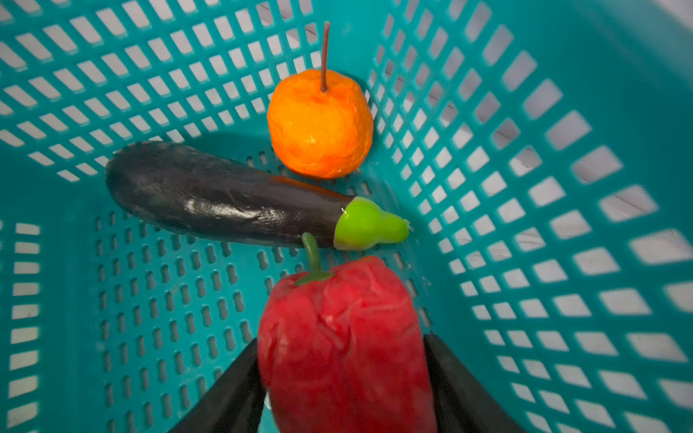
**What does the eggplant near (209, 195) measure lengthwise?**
~140 millimetres

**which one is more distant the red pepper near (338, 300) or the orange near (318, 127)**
The orange

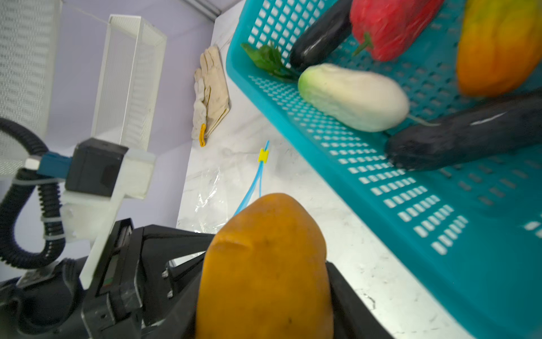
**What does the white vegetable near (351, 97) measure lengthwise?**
~125 millimetres

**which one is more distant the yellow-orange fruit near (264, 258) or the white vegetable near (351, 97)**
The white vegetable

